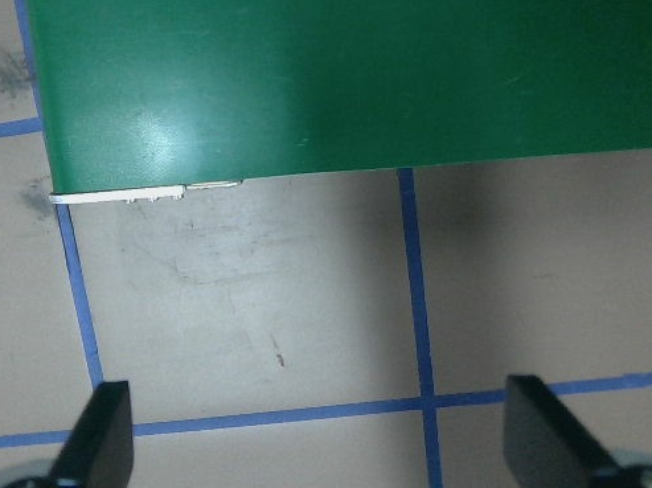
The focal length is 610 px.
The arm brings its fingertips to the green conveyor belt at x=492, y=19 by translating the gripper 11.2cm right, 12.3cm up and 18.9cm forward.
